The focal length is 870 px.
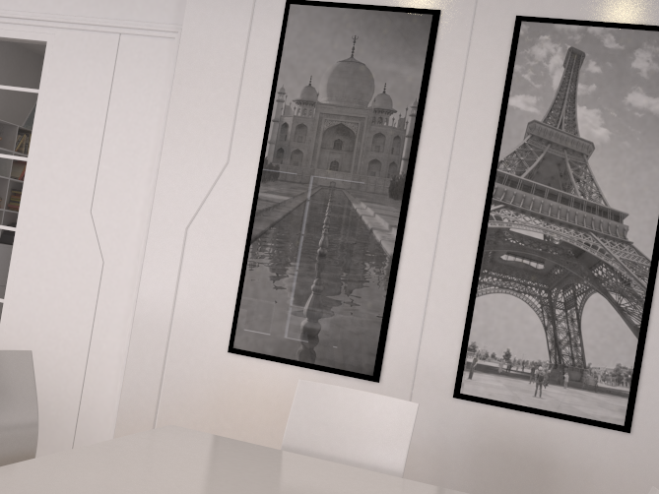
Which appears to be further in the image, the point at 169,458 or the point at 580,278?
the point at 580,278

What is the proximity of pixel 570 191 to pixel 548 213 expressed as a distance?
0.14m

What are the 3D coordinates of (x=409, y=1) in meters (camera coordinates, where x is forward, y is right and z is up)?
(4.19, 0.38, 1.17)

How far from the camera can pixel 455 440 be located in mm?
3959

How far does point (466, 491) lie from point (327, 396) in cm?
105

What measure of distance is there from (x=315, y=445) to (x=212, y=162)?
177 cm

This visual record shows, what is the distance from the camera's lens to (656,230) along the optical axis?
3.76 metres

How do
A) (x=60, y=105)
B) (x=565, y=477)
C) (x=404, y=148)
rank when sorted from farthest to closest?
(x=60, y=105) > (x=404, y=148) > (x=565, y=477)

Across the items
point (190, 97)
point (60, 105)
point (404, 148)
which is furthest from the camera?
point (60, 105)

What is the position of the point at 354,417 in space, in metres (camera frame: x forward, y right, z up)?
(3.24, 0.09, -0.64)

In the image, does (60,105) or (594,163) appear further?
(60,105)

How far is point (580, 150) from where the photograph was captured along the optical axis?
3870 mm

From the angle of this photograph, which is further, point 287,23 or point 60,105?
point 60,105

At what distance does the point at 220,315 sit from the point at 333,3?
5.36 feet

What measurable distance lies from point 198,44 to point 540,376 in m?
2.37

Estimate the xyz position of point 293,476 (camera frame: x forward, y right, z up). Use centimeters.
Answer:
(265, -11, -70)

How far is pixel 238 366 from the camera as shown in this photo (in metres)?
4.32

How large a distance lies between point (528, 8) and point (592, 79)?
1.48 ft

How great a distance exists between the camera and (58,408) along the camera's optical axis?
4801 mm

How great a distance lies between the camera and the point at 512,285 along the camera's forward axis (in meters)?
3.92

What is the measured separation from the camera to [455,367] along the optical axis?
399cm

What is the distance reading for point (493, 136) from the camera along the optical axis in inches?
158

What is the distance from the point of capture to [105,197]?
4810mm
